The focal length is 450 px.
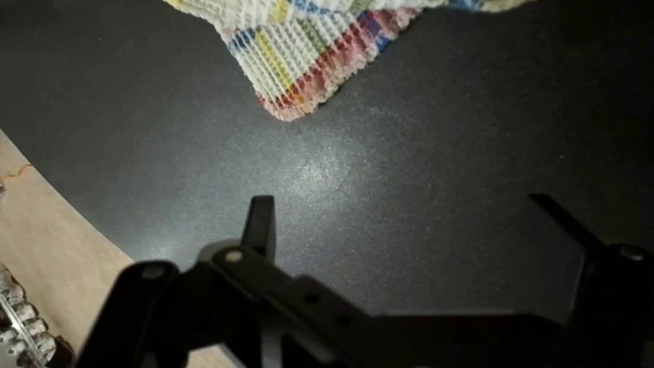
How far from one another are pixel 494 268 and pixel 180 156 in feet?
0.734

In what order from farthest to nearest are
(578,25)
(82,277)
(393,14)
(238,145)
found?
(82,277) > (238,145) > (393,14) > (578,25)

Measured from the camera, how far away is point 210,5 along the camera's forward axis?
23.1 cm

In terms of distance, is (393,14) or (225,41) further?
(225,41)

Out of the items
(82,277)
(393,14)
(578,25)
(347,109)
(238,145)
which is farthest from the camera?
(82,277)

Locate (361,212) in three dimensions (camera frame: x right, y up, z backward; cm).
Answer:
(1.9, -1.6, -25.5)

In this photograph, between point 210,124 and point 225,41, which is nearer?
point 225,41

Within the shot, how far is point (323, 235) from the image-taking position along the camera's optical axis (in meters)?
0.281

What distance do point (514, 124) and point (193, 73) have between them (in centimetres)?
19.4

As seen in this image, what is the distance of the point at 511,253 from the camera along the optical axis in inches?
8.49

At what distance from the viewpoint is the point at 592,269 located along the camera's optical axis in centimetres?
10.8

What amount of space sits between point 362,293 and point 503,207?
0.363 feet

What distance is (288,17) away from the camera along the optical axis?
0.203 metres

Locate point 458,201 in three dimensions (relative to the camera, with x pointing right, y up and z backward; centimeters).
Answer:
(6.3, -0.8, -21.9)

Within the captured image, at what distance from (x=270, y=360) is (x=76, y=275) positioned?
2.930 m

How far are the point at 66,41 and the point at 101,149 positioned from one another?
9.2 cm

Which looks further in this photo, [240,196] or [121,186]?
[121,186]

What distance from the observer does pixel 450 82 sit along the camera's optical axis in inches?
7.74

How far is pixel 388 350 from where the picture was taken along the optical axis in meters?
0.076

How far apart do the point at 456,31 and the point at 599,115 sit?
0.206ft

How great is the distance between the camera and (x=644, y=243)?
0.183 m

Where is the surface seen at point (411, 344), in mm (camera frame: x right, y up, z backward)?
(14, -28, -80)

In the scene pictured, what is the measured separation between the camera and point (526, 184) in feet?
0.649
